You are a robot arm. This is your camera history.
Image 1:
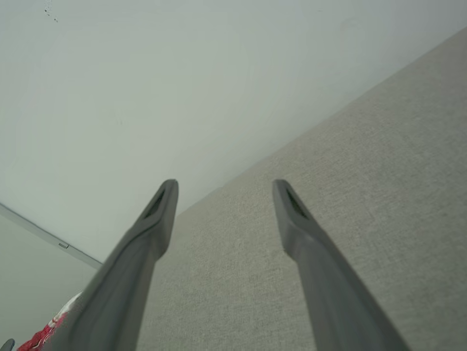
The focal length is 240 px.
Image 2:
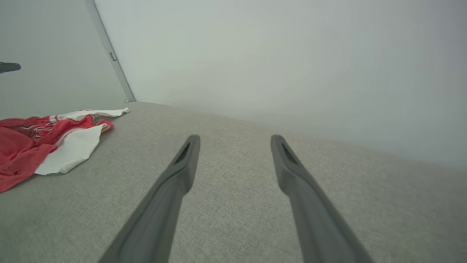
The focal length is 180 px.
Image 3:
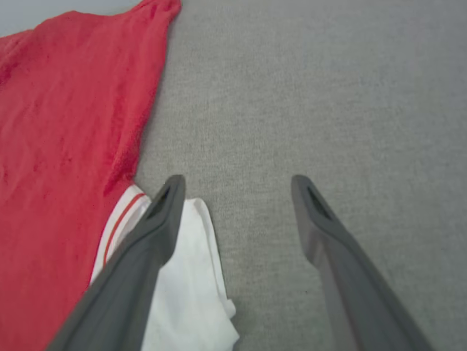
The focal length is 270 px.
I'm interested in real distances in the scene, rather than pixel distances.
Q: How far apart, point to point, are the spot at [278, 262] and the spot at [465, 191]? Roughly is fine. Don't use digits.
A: Five inches
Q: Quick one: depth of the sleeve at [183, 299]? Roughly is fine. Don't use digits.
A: Seven inches
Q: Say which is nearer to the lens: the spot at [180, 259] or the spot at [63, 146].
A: The spot at [180, 259]
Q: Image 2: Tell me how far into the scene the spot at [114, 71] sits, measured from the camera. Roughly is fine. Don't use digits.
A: Thirty-two inches
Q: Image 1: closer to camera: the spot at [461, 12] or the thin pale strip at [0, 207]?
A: The spot at [461, 12]
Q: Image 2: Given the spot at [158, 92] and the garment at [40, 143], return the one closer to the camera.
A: The garment at [40, 143]
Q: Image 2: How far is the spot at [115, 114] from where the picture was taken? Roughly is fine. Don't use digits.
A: Eighteen inches
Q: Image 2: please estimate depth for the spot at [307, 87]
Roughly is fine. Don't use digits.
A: Seventeen inches
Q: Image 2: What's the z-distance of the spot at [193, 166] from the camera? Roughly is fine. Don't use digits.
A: Three inches
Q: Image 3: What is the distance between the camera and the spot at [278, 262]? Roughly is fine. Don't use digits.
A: Seven inches
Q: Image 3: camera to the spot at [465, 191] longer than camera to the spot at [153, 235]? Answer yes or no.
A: Yes
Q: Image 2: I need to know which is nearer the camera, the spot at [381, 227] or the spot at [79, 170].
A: The spot at [381, 227]
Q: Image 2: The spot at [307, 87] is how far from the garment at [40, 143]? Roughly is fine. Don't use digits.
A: Twenty-three inches
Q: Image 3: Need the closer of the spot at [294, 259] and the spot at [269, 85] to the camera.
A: The spot at [294, 259]
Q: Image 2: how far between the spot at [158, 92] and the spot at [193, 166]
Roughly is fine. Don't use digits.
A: Thirty inches
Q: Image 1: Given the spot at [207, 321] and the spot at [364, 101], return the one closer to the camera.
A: The spot at [207, 321]
